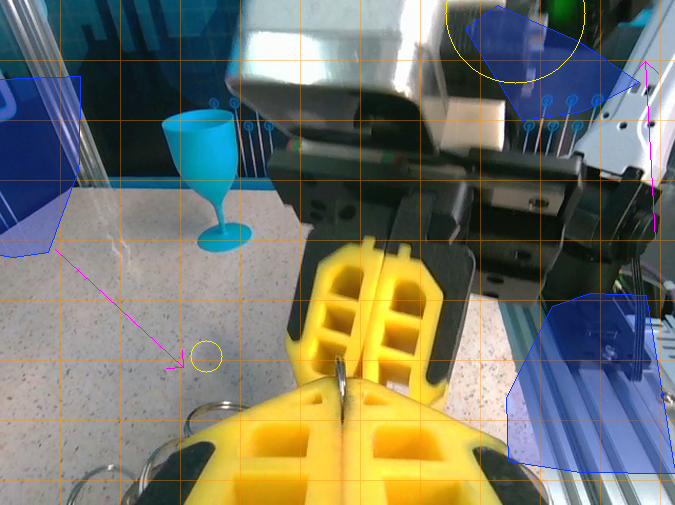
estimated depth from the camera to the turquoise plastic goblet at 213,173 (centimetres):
49
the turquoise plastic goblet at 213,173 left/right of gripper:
left
